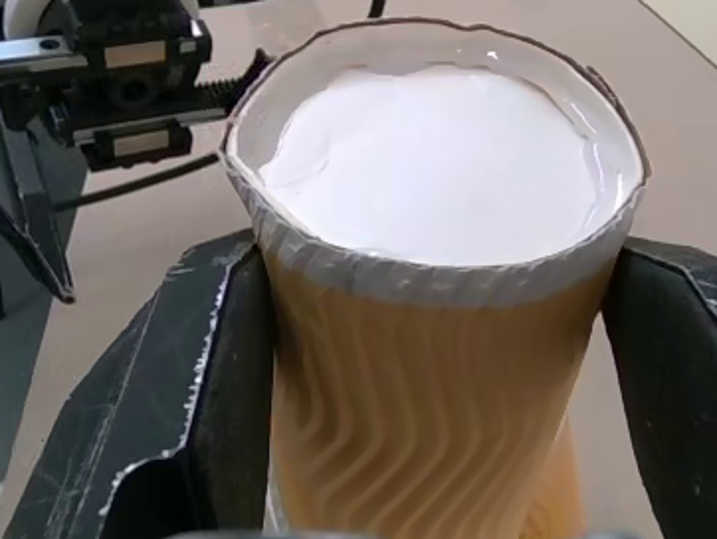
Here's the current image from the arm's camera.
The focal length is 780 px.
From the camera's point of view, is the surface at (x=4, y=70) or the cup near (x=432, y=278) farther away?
surface at (x=4, y=70)
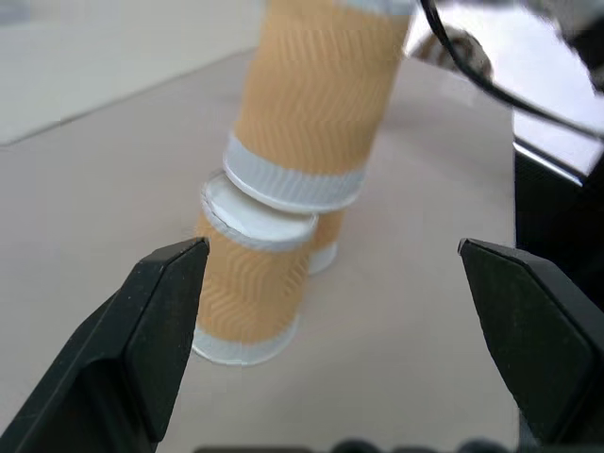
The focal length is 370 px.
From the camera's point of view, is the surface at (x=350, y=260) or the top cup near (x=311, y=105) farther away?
surface at (x=350, y=260)
